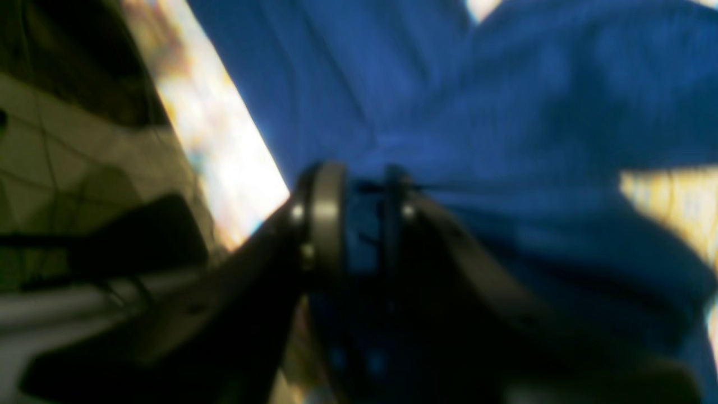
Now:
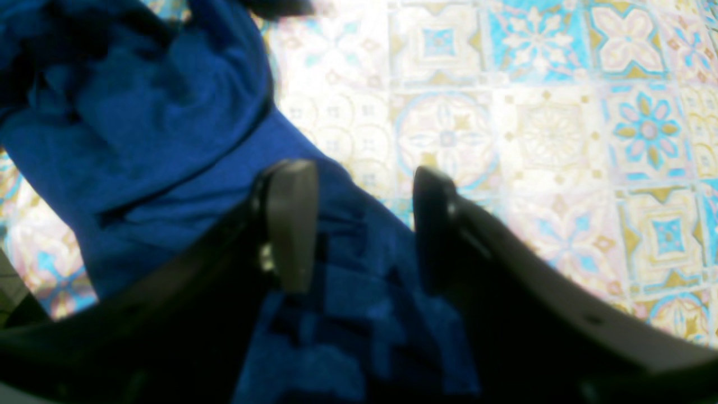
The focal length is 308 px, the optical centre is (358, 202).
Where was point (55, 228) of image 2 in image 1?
[269, 186]
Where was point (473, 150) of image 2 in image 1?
out of view
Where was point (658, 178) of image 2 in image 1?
out of view
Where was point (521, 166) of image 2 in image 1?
out of view
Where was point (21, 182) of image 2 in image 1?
[246, 122]
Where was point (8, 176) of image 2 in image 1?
[234, 112]
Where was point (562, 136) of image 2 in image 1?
out of view
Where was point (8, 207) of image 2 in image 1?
[227, 147]
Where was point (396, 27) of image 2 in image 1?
out of view
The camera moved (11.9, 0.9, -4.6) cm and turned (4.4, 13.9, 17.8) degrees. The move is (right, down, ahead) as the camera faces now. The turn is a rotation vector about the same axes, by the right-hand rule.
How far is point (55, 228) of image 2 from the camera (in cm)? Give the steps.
In image 1: (269, 186)
Lens distortion: small
Without the rotation = (269, 186) rotated by (-4.4, -13.9, -17.8) degrees = (184, 253)
Shift in x = 184 - 55 = 129 px
Pixels from centre = 184 - 358 = -174 px
Depth = (focal length · move right - pixels from centre · move ahead) / shift = (308 · 11.9 - (-174) · (-4.6)) / 129 = (3665.2 - 800.4) / 129 = 2864.8 / 129 = 22.2 cm
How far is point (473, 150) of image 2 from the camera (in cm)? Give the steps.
In image 1: out of view, so can't triangulate
Estimated depth ≈ 24.7 cm
